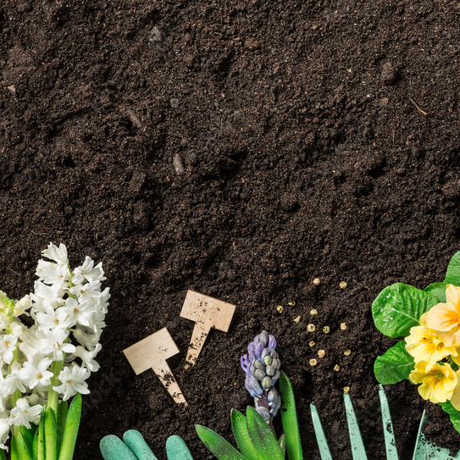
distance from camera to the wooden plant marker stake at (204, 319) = 668 mm
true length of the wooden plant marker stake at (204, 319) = 69 mm
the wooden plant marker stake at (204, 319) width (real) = 46 mm
